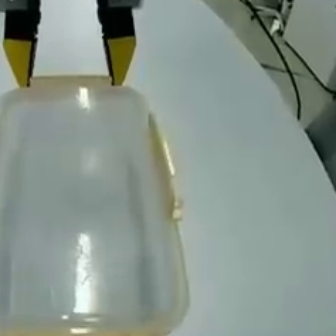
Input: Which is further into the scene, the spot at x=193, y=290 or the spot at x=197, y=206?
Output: Probably the spot at x=197, y=206.
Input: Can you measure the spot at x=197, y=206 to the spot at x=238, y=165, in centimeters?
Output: I'd say 7.2 centimeters.
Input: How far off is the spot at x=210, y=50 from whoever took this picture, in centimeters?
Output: 44.8 centimeters from the camera.
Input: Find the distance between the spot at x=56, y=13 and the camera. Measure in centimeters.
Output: The camera is 45.8 centimeters from the spot at x=56, y=13.
